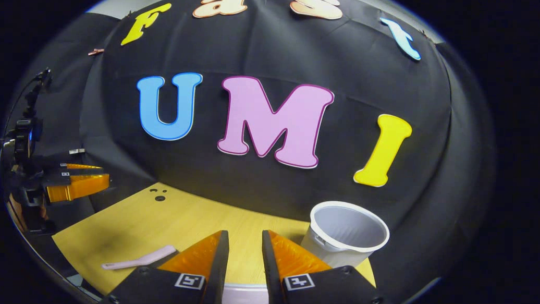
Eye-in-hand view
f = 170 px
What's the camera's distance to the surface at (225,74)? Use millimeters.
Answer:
435 mm.
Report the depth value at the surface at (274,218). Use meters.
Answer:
0.610 m.
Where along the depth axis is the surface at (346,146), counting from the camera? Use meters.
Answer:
0.464 m.
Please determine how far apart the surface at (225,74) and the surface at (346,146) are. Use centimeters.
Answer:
43.0 cm.
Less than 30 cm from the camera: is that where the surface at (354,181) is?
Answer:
Nope.
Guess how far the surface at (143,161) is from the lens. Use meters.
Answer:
0.582 m.
